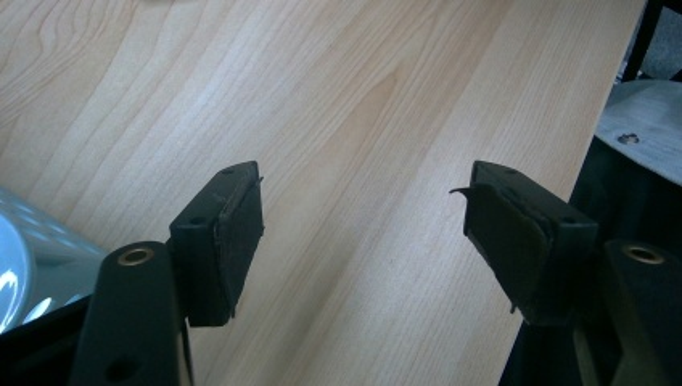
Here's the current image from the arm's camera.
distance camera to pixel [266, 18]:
0.20 metres.
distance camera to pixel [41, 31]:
0.18 metres.
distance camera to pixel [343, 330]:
0.16 metres.
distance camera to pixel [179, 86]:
0.18 metres.
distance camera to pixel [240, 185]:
0.09 metres.
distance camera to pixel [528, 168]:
0.20 metres.
